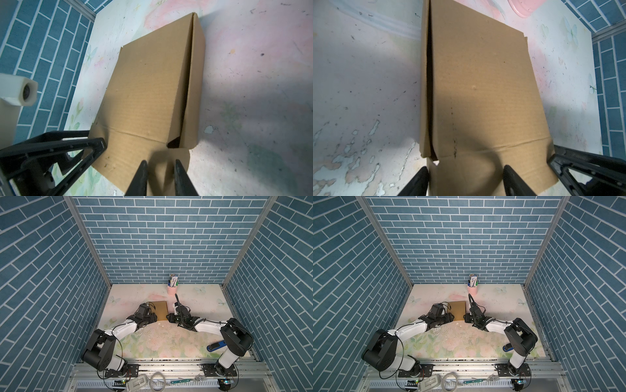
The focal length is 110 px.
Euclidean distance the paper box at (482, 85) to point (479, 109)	26 mm
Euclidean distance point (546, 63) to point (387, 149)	403 mm
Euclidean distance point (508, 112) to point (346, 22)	202 mm
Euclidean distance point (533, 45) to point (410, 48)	300 mm
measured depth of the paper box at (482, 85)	114 mm
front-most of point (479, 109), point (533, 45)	point (479, 109)
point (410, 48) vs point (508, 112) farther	point (410, 48)
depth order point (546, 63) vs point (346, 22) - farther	point (546, 63)
